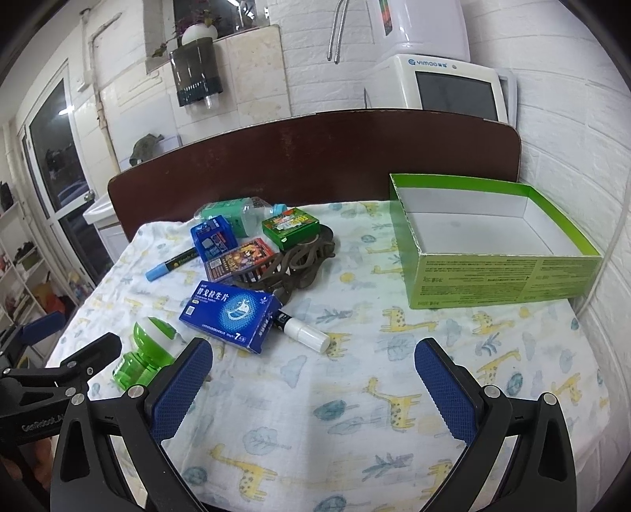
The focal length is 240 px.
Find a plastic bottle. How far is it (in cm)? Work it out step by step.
Position in the image: (244, 214)
Endpoints: (239, 198), (243, 237)
Size in pixels = √((243 - 239)² + (237 - 198)²) = 39 px
Physical size ≈ 5.9 cm
Distance from the camera = focal length × physical size / size in pixels = 240 × 5.9 / 39 = 36.3 cm
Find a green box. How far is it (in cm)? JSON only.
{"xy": [476, 240], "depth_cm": 28.4}
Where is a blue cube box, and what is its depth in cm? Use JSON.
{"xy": [235, 315], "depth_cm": 21.0}
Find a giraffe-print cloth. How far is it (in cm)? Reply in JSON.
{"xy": [288, 427], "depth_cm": 15.0}
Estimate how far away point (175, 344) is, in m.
0.18
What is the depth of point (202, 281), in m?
0.25
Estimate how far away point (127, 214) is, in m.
0.42
